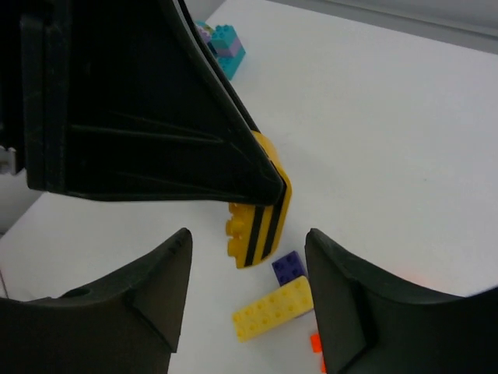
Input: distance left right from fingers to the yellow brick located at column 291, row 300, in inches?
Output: Right 1.6 in.
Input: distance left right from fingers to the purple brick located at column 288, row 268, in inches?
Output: Right 1.6 in.
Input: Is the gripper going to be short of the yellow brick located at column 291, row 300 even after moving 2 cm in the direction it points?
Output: Yep.
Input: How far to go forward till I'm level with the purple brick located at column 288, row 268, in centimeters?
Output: Approximately 7.6 cm.
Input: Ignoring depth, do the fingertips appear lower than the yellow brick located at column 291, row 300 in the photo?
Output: Nope.
